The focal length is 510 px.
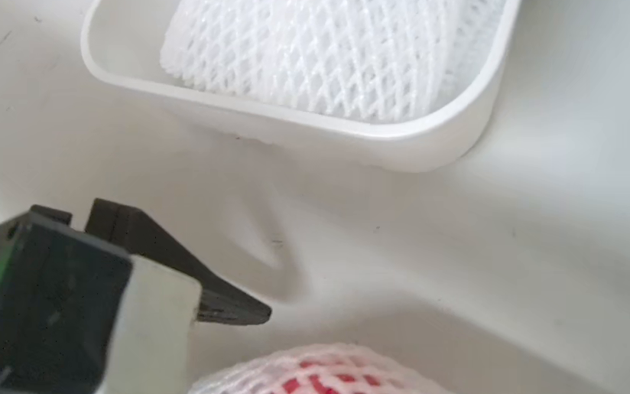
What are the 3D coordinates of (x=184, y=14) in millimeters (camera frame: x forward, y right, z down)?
(290, -72, -97)

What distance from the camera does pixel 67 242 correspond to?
0.428ft

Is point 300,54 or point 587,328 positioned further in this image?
point 300,54

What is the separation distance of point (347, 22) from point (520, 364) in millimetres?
163

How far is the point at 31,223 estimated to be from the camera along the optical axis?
12.7 centimetres

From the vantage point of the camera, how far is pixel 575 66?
0.832 feet

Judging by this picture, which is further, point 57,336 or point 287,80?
point 287,80

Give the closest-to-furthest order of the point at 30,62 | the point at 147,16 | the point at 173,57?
the point at 173,57, the point at 147,16, the point at 30,62

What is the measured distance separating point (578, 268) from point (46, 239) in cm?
20.4

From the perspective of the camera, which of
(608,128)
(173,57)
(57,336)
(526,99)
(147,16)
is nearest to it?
(57,336)

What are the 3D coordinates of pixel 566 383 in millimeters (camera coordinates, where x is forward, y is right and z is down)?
(209, 105, 71)

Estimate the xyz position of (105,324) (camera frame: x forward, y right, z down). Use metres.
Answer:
(0.135, -0.051, 0.029)

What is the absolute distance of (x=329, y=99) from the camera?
9.34 inches

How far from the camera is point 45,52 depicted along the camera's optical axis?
0.420m

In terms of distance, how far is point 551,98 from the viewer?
9.95 inches

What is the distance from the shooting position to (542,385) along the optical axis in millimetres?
213

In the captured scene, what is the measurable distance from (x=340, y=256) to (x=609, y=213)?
0.128 metres

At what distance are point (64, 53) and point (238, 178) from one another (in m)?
0.206

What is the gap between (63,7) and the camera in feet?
1.435

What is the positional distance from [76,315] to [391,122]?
0.486 feet

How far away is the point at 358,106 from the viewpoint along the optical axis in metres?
0.234

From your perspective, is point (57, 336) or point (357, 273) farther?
point (357, 273)

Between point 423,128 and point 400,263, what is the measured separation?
2.84 inches
